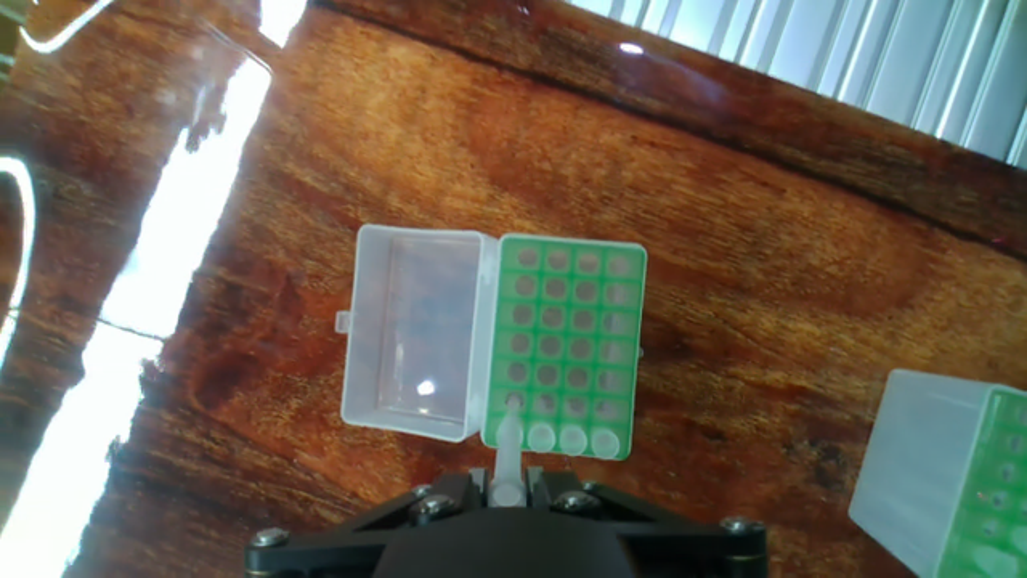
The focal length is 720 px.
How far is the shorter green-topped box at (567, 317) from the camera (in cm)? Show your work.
Actual size ≈ 12.3 cm
Endpoints: (555, 452), (574, 239)
Size in pixels = sqrt((574 - 555)^2 + (452 - 239)^2) = 214 px
Distance from the camera = focal length * actual size / size in pixels = 720 * 12.3 / 214 = 41.4 cm
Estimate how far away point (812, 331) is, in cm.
55.5
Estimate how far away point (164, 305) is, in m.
0.558
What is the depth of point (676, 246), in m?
0.556
